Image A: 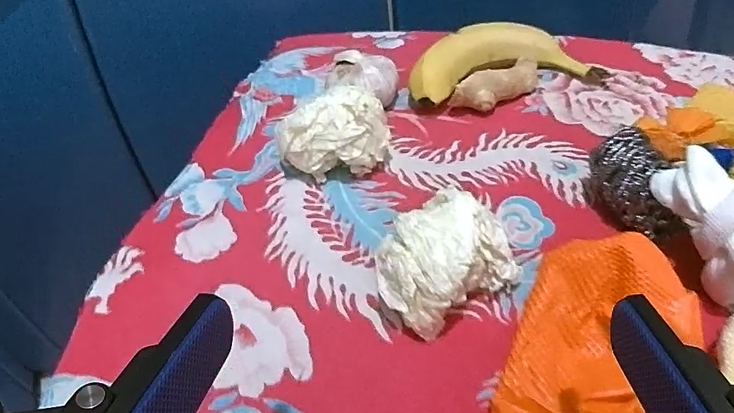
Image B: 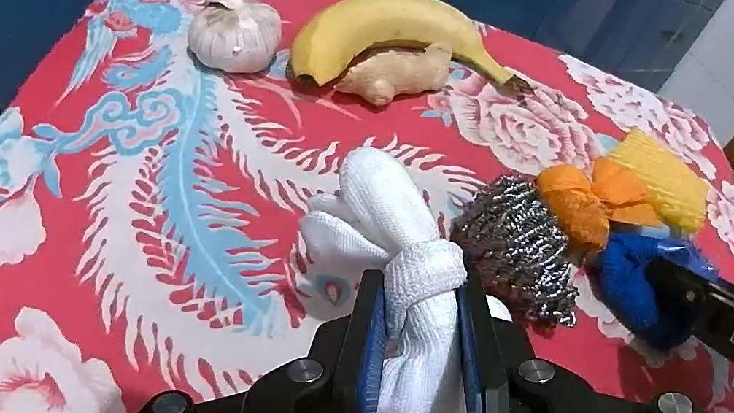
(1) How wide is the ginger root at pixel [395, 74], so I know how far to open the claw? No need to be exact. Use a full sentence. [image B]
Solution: A grasp on the ginger root at pixel [395, 74] requires a jaw opening of about 3 cm.
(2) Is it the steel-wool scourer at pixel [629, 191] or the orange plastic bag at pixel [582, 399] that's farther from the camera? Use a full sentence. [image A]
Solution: Seen from the camera, of the steel-wool scourer at pixel [629, 191] and the orange plastic bag at pixel [582, 399] the further one is the steel-wool scourer.
